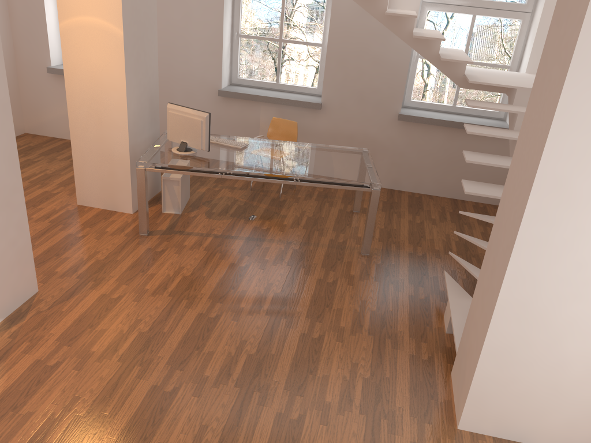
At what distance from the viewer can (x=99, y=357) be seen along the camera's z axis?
3.38 m

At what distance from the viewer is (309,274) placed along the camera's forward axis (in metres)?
4.57

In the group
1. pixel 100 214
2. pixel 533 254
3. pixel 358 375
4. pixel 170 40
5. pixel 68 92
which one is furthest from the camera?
pixel 170 40

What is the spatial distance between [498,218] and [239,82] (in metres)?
4.71

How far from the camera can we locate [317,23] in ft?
26.3

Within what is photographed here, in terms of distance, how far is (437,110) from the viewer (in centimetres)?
652

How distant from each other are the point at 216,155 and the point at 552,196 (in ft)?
10.8

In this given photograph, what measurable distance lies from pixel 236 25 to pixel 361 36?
1.66 metres

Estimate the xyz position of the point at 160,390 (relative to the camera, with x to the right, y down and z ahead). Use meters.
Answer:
(-0.83, 1.05, 3.16)

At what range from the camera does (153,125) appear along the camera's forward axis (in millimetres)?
5498

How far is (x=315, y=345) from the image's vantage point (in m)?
3.69

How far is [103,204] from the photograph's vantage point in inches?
211

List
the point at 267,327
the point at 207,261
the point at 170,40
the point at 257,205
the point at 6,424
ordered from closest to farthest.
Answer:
the point at 6,424
the point at 267,327
the point at 207,261
the point at 257,205
the point at 170,40

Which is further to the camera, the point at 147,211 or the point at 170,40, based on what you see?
the point at 170,40

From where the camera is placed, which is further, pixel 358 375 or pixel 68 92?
pixel 68 92

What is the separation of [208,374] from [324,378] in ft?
2.50

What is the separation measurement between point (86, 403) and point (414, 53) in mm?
5264

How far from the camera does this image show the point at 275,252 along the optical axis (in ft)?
16.0

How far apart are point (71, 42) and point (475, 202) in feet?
16.2

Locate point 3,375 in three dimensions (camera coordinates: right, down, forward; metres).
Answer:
(-1.80, 0.95, 3.16)

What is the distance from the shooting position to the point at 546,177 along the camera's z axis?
94.3 inches

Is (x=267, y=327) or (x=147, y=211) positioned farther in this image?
(x=147, y=211)

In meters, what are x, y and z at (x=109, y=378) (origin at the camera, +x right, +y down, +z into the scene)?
(-1.17, 0.99, 3.22)
